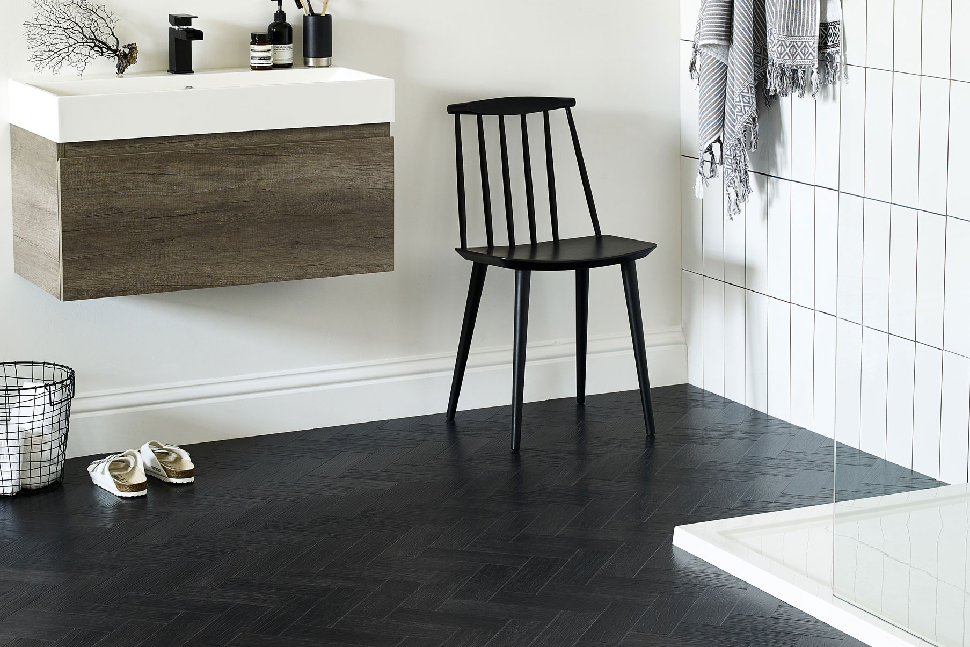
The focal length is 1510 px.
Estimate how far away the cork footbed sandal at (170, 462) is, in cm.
413.7
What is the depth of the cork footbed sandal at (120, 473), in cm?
407.0
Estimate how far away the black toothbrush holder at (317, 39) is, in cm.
436.7
